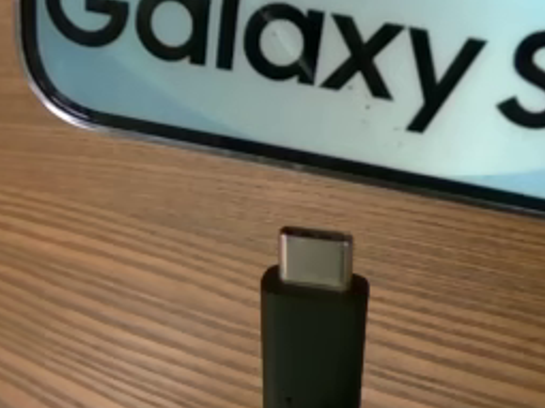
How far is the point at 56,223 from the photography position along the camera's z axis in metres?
0.335

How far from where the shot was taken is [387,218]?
253 mm

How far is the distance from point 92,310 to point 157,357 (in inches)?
1.61

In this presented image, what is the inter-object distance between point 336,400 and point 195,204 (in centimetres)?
21.6

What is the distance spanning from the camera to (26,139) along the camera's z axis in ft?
1.112

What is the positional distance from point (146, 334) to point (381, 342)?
11.3 centimetres

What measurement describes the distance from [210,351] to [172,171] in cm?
7.9

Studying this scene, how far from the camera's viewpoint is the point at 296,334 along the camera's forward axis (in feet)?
0.265

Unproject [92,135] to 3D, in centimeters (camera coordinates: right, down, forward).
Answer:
(-8.0, -3.1, 31.9)

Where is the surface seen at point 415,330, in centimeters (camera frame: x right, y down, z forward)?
(5.3, 4.7, 25.3)

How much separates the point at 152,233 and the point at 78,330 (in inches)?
2.74

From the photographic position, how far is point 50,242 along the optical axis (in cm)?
33.9

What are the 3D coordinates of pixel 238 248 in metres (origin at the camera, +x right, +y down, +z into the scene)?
(-0.014, 0.019, 0.286)

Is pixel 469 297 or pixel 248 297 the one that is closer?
pixel 469 297

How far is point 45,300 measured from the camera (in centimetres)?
34.6

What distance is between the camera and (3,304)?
0.361 m

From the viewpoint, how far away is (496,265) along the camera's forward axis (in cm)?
23.5

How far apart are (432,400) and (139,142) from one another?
0.163 metres

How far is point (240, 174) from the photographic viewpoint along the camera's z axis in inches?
11.09
